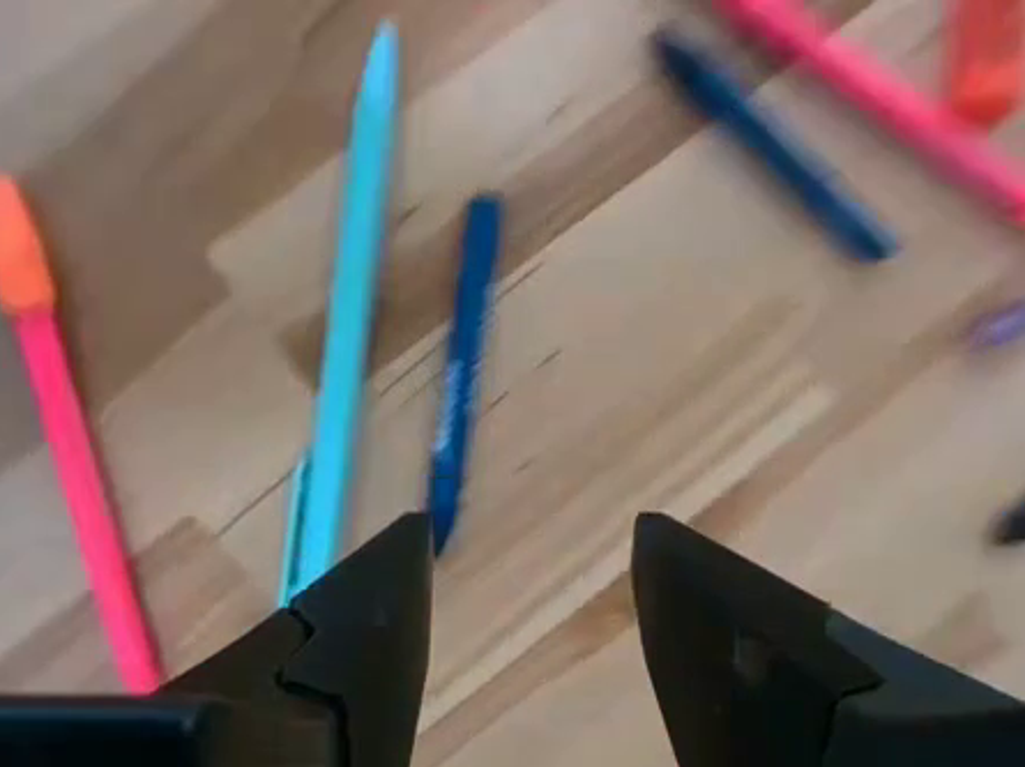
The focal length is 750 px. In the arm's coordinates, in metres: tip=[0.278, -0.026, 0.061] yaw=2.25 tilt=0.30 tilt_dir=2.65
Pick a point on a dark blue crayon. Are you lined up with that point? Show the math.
Dark blue crayon: pixel (461, 367)
Where the gripper would land: (436, 434)
Gap right in the picture ≈ 0.006 m
Gap up in the picture ≈ 0.016 m
Picture right, in the arm's axes = (cos(yaw), sin(yaw)) = (cos(2.25), sin(2.25)) = (-0.628, 0.778)
Picture up, in the arm's axes = (-sin(yaw), cos(yaw)) = (-0.778, -0.628)
Move = gap right × picture right + gap up × picture up = 0.006 × (-0.628, 0.778) + 0.016 × (-0.778, -0.628) = (-0.016, -0.005) m
Goal = tip + move = (0.278, -0.026) + (-0.016, -0.005) = (0.262, -0.031) m
Length of the move = √((-0.016)² + (-0.005)²) = 0.017 m
Lined up (within 0.02 m)? 0.017 < 0.02, so yes
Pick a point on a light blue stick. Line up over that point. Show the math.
Light blue stick: pixel (339, 346)
Where the gripper would land: (436, 434)
Gap right in the picture ≈ -0.021 m
Gap up in the picture ≈ 0.021 m
Picture right, in the arm's axes = (cos(yaw), sin(yaw)) = (cos(2.25), sin(2.25)) = (-0.628, 0.778)
Picture up, in the arm's axes = (-sin(yaw), cos(yaw)) = (-0.778, -0.628)
Move = gap right × picture right + gap up × picture up = -0.021 × (-0.628, 0.778) + 0.021 × (-0.778, -0.628) = (-0.003, -0.030) m
Goal = tip + move = (0.278, -0.026) + (-0.003, -0.030) = (0.275, -0.056) m
Length of the move = √((-0.003)² + (-0.030)²) = 0.030 m
Lined up before moving (within 0.02 m)? 0.030 ≥ 0.02, so no
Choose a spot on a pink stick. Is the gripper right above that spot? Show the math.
Pink stick: pixel (74, 438)
Where the gripper would land: (436, 434)
Gap right in the picture ≈ -0.078 m
Gap up in the picture ≈ 0.005 m
Picture right, in the arm's axes = (cos(yaw), sin(yaw)) = (cos(2.25), sin(2.25)) = (-0.628, 0.778)
Picture up, in the arm's axes = (-sin(yaw), cos(yaw)) = (-0.778, -0.628)
Move = gap right × picture right + gap up × picture up = -0.078 × (-0.628, 0.778) + 0.005 × (-0.778, -0.628) = (0.045, -0.064) m
Goal = tip + move = (0.278, -0.026) + (0.045, -0.064) = (0.323, -0.090) m
Length of the move = √(0.045² + (-0.064)²) = 0.078 m
Lined up (within 0.02 m)? 0.078 ≥ 0.02, so no
